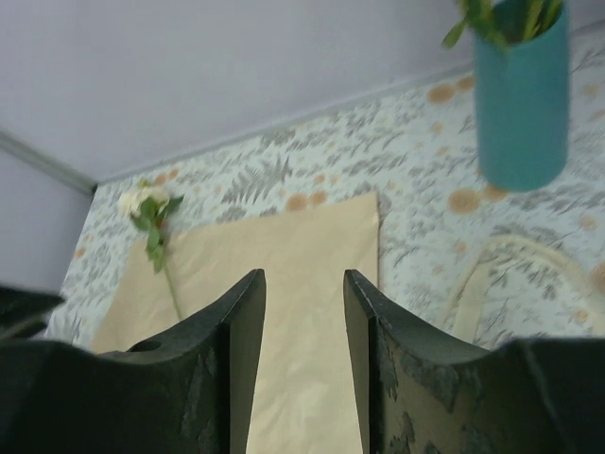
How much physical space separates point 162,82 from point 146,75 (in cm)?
2.7

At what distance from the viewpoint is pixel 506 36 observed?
33.8 cm

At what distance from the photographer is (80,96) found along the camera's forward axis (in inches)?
28.26

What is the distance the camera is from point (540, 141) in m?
0.388

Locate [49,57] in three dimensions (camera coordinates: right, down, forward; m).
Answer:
(-0.447, -0.303, 0.637)

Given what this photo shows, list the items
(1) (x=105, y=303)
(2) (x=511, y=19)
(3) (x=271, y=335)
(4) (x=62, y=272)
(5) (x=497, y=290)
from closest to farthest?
1. (2) (x=511, y=19)
2. (5) (x=497, y=290)
3. (3) (x=271, y=335)
4. (1) (x=105, y=303)
5. (4) (x=62, y=272)

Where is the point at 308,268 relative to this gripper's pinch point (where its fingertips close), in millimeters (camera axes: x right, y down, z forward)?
(5, 36, 406)

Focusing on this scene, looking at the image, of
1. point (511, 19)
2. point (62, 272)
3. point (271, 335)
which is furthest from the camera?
point (62, 272)

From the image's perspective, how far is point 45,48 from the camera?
62.3 centimetres

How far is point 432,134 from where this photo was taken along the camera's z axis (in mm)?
564

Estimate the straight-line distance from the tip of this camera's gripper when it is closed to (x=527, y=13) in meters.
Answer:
0.327

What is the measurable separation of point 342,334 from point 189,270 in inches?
12.63

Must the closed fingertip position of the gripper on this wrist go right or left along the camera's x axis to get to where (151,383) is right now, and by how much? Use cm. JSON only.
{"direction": "left", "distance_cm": 1.8}

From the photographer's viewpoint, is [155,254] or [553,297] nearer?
[553,297]

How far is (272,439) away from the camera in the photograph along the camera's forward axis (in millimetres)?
468

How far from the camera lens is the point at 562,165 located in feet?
1.432

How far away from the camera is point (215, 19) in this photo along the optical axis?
0.560 meters

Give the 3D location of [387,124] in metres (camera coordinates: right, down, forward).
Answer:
(0.134, -0.177, 0.613)

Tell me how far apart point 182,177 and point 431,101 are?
52.4 cm

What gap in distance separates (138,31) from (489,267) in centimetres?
62.4

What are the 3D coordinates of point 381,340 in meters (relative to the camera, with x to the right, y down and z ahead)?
(0.017, 0.024, 0.081)

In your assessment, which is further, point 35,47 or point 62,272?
point 62,272

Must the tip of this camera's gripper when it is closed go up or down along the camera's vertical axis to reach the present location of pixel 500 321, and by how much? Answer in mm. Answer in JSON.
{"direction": "down", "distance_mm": 82}

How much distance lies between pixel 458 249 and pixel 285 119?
42.7cm

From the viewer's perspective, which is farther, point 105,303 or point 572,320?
point 105,303

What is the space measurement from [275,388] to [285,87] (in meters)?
0.504

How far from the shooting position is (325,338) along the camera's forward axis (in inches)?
19.50
